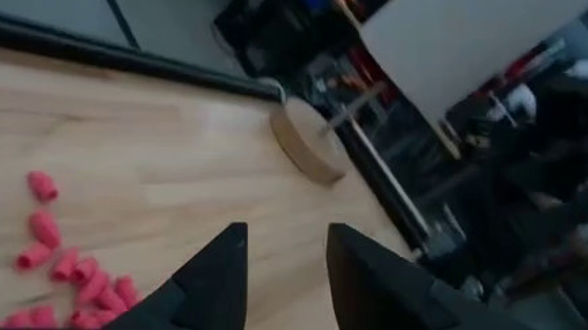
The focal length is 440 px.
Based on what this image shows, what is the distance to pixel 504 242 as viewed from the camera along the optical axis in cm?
71.0

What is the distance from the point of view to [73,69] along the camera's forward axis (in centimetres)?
37.6

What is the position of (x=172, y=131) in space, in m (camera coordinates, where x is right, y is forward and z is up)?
(-0.123, 0.436, 0.034)

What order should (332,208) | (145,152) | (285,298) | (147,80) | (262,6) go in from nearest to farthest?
(145,152), (285,298), (147,80), (332,208), (262,6)

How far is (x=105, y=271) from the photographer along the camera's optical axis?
278 millimetres

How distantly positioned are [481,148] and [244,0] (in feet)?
9.527

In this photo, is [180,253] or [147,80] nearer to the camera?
[180,253]

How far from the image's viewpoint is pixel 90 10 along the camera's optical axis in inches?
80.06

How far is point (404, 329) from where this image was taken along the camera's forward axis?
0.067 metres

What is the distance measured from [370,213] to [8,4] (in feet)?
5.553

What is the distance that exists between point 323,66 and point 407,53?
3.015 metres

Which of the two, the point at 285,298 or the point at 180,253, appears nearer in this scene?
the point at 180,253

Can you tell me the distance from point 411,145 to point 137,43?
221.3cm

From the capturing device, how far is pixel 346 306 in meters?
0.091

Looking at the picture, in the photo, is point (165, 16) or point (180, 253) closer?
point (180, 253)

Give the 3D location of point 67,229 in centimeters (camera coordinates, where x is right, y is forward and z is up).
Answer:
(-15.0, 27.5, -4.2)

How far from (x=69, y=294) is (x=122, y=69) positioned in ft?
0.831

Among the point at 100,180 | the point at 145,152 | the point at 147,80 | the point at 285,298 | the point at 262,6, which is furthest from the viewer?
the point at 262,6

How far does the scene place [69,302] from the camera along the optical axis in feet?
0.803

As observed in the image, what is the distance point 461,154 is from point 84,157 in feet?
1.441

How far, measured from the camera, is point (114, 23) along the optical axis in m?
2.132

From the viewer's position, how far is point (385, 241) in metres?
0.701

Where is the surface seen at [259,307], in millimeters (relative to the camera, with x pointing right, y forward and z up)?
(-30, 376, -123)
